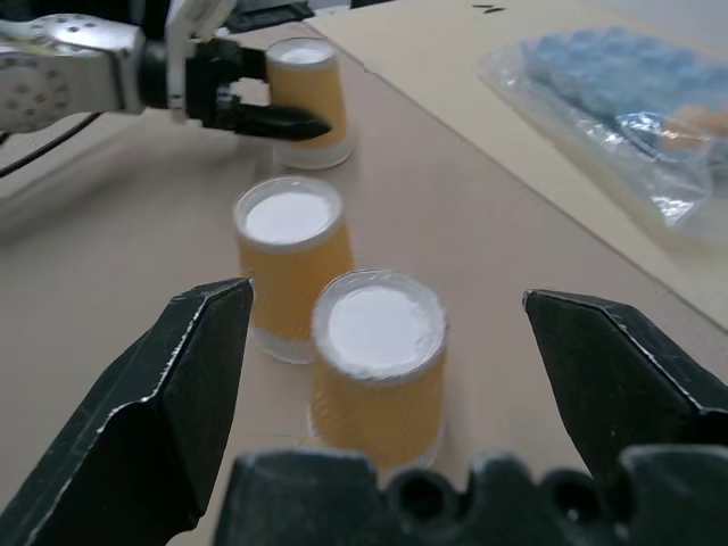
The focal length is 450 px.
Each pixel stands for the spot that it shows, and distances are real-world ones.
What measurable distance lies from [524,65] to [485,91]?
0.050m

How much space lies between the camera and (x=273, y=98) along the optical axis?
1.136 feet

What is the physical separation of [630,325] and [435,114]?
16.12 inches

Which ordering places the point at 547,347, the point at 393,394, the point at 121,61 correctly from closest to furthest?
1. the point at 547,347
2. the point at 393,394
3. the point at 121,61

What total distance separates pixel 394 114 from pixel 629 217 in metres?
0.235

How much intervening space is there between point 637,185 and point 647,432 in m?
0.334

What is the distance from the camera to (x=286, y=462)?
0.053m

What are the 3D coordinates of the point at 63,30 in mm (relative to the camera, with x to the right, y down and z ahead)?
(-200, -164, 302)

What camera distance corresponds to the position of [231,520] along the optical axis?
4.7 centimetres

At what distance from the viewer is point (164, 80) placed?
319mm

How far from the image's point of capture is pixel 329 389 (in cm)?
17.2

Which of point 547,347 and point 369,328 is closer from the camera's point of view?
point 547,347

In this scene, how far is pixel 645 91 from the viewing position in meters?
0.406

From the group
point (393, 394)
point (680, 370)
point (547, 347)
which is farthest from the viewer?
point (393, 394)

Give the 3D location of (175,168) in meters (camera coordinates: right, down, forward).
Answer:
(-0.154, -0.087, 0.376)

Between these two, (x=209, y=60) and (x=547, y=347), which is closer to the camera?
(x=547, y=347)

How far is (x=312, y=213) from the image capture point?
0.693ft

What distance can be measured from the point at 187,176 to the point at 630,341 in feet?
1.190

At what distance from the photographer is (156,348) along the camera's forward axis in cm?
6.5

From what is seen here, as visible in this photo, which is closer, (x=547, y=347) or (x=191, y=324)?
(x=191, y=324)

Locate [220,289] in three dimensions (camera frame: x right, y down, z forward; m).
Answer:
(-0.026, 0.003, 0.085)

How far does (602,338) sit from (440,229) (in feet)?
0.852

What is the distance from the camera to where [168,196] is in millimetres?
352
